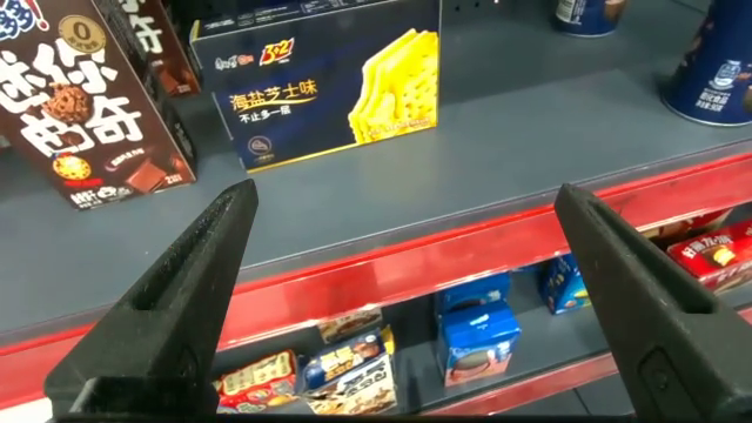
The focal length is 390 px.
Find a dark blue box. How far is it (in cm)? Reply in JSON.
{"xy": [329, 87], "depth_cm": 26.7}
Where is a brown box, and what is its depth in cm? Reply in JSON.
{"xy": [81, 106], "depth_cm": 23.2}
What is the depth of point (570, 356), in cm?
59.3
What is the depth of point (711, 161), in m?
0.278
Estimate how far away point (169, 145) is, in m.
0.267
